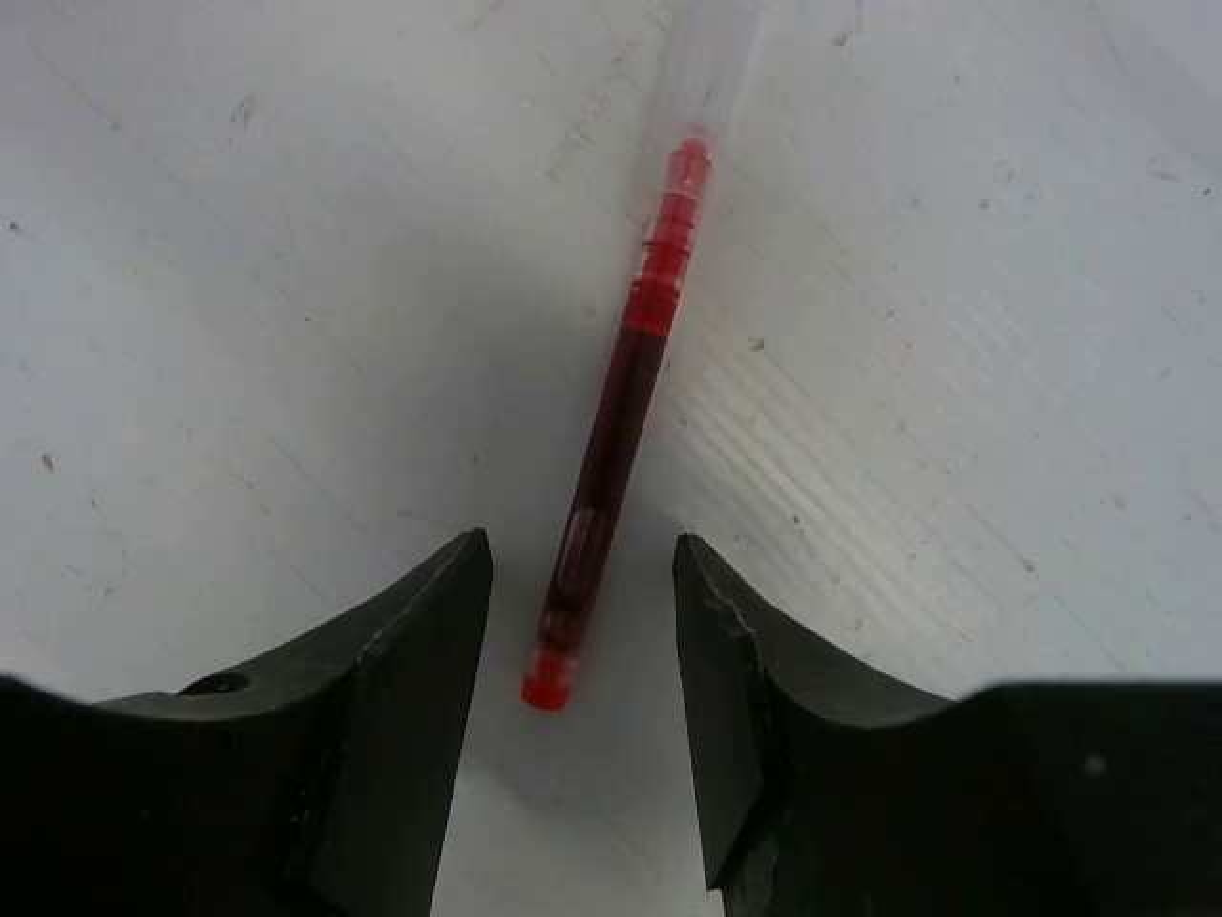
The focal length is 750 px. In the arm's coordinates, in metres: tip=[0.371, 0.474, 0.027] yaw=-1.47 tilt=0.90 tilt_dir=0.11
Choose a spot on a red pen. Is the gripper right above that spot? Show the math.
Red pen: at (715, 33)
Where the gripper would land: (579, 553)
Offset right in the picture ≈ 0.025 m
Offset up in the picture ≈ 0.103 m
Picture right, in the arm's axes = (cos(yaw), sin(yaw)) = (cos(-1.47), sin(-1.47)) = (0.101, -0.995)
Picture up, in the arm's axes = (-sin(yaw), cos(yaw)) = (0.995, 0.101)
Move = offset right × picture right + offset up × picture up = 0.025 × (0.101, -0.995) + 0.103 × (0.995, 0.101) = (0.105, -0.014) m
Goal = tip + move = (0.371, 0.474) + (0.105, -0.014) = (0.476, 0.460) m
Distance to move = √(0.105² + (-0.014)²) = 0.106 m
Lined up (within 0.02 m)? 0.106 ≥ 0.02, so no
